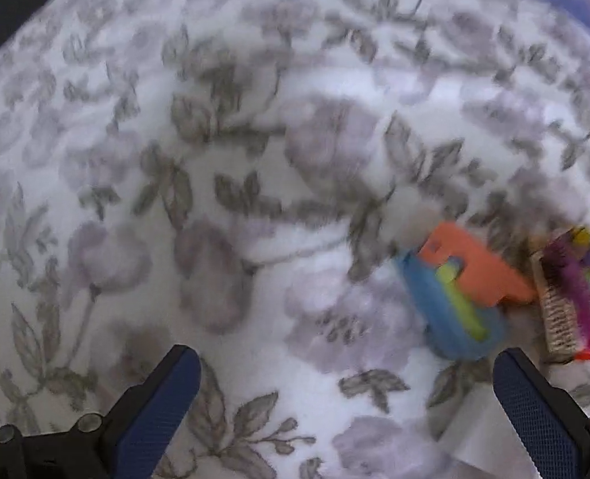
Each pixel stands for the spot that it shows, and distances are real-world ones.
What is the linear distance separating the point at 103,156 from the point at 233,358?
6.55 inches

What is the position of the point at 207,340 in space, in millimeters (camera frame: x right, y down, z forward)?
(-48, 54, 181)

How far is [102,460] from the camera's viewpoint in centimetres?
5.9

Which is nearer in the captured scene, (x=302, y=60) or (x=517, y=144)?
(x=517, y=144)

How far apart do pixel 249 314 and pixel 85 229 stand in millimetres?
127

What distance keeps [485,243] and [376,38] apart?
0.180 m

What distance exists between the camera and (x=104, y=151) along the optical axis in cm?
22.3

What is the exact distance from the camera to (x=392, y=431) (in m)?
0.160

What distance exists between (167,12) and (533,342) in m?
0.398

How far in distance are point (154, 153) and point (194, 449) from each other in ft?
0.599

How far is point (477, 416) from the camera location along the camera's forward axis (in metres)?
0.158

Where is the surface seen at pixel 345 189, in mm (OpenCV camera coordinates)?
(29, -29, 202)

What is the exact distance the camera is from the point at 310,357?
0.176m

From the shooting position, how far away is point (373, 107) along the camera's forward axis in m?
0.219

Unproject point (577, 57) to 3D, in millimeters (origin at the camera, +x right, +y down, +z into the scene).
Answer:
(278, -191, 237)

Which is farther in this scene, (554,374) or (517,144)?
(517,144)

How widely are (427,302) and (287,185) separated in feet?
0.337

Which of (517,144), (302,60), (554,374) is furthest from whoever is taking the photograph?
(302,60)

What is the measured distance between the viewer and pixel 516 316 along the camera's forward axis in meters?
0.173

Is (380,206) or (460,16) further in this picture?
(460,16)

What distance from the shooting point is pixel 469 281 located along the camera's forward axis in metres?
0.164

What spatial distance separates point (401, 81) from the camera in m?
0.217

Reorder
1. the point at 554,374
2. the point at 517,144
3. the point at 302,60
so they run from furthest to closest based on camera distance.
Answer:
the point at 302,60
the point at 517,144
the point at 554,374
